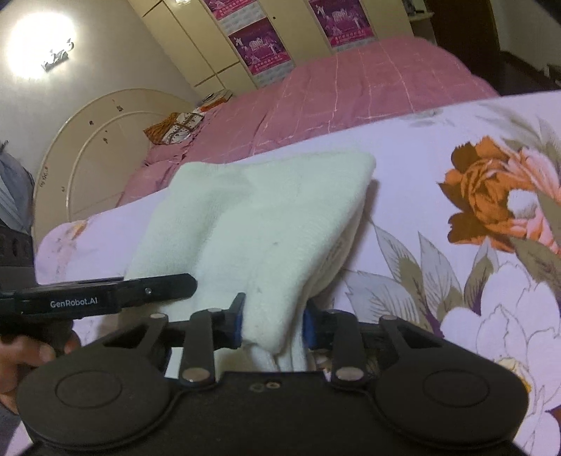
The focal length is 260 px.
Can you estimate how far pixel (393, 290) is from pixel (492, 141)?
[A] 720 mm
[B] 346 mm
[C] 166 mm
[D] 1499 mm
C

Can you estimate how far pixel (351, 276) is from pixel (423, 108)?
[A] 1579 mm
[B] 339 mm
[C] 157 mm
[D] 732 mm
D

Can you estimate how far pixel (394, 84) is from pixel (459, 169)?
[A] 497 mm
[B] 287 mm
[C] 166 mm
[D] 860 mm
D

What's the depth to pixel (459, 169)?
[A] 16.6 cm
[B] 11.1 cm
A

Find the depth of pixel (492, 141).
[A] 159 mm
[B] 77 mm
A

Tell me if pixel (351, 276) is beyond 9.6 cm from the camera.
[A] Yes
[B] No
A

